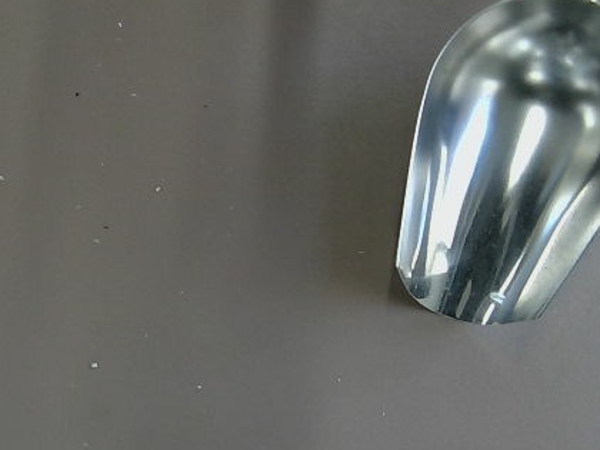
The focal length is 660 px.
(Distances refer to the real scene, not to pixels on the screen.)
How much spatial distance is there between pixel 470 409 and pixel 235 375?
4.53 inches

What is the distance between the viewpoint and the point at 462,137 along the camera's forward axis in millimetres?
313

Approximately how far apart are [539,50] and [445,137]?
5.7 cm

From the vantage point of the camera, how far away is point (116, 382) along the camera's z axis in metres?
0.326

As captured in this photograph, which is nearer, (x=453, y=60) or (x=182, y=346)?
(x=453, y=60)

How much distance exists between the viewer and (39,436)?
32.3 cm

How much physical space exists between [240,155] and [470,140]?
0.368 ft

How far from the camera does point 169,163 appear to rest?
1.120 feet

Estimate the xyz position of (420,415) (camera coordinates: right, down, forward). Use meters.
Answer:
(0.058, 0.092, 0.319)

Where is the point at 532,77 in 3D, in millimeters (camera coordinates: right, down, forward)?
(106, -67, 315)

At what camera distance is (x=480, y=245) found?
12.28 inches

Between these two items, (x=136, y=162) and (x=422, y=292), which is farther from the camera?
(x=136, y=162)

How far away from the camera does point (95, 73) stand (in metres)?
0.350

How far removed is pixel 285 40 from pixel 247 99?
36 millimetres

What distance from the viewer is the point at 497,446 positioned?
0.316 m

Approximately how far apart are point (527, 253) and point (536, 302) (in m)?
0.023

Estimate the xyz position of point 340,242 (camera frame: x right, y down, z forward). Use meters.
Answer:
(0.020, 0.009, 0.332)

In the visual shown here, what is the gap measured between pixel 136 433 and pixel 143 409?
0.013 m

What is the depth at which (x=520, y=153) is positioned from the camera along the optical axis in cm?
31.4

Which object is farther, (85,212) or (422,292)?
(85,212)

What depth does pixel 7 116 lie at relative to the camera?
0.349 metres
